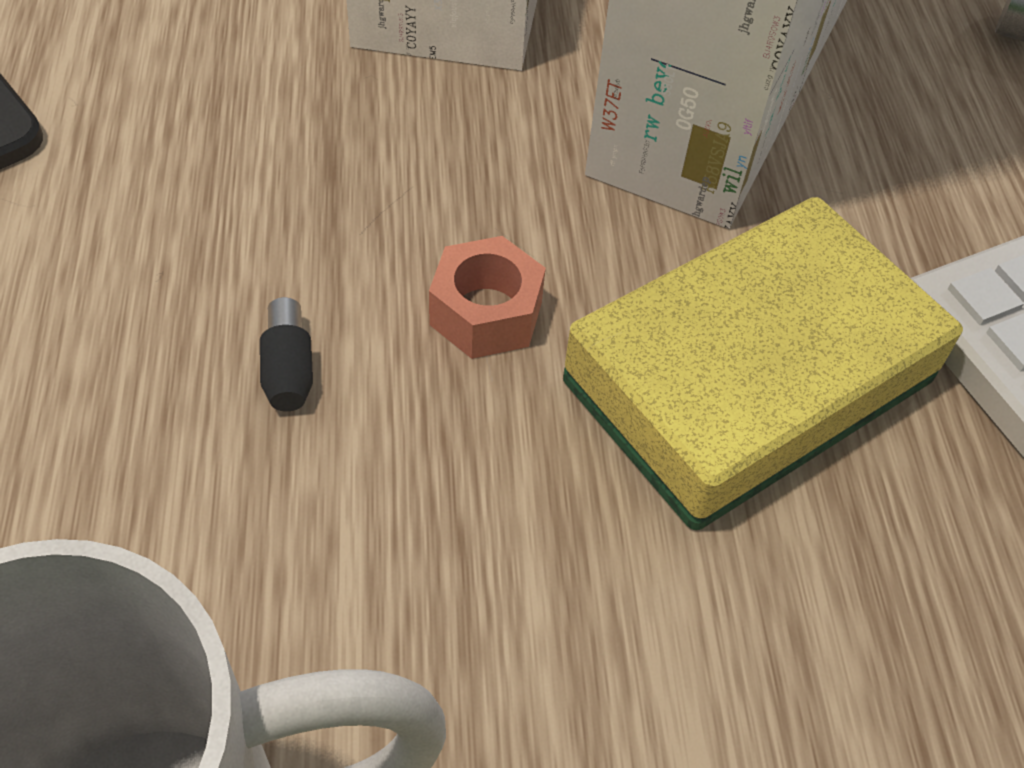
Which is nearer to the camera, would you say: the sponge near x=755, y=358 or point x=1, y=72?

sponge near x=755, y=358

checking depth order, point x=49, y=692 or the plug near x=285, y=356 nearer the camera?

point x=49, y=692

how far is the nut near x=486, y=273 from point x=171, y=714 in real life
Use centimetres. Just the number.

16.4

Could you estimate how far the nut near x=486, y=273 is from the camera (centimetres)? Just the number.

36.6

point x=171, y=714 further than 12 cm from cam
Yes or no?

yes

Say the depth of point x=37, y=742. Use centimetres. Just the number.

25.6

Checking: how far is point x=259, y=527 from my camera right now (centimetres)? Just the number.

31.9

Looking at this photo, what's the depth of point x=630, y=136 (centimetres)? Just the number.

38.1

